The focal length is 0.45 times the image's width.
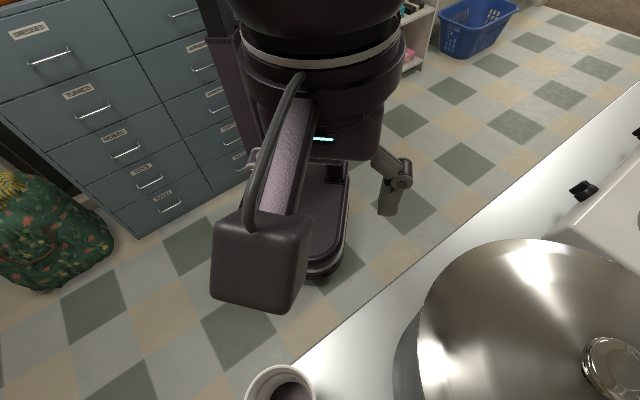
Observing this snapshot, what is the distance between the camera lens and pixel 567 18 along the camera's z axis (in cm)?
267.3

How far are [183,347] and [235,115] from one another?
984 millimetres

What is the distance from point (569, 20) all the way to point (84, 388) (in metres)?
4.169

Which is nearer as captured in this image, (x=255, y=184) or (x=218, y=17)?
(x=255, y=184)

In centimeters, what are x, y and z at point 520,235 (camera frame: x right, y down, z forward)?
(34.7, 6.1, 52.1)

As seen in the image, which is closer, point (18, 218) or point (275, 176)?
point (275, 176)

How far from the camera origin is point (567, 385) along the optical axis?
21.3 centimetres

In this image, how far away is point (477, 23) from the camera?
8.447 feet

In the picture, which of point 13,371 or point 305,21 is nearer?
point 305,21

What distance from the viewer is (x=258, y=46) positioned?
0.114m

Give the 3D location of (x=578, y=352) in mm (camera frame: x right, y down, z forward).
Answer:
(193, 114, 224)

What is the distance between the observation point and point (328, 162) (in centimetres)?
16.0

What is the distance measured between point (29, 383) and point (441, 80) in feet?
9.324

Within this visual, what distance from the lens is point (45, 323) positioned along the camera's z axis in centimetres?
135.7

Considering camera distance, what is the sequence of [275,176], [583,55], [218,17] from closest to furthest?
[275,176], [218,17], [583,55]

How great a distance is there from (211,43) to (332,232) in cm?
79.1

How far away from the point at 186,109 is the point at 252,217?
1382 millimetres

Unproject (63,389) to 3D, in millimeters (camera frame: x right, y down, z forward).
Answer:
(-1023, 756, 1201)

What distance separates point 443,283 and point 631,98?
0.817 m

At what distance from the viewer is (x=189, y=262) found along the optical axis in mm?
1494

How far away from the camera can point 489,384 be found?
22.2 cm

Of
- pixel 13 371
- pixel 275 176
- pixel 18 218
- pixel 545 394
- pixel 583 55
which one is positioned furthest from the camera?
pixel 583 55

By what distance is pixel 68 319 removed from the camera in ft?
4.469
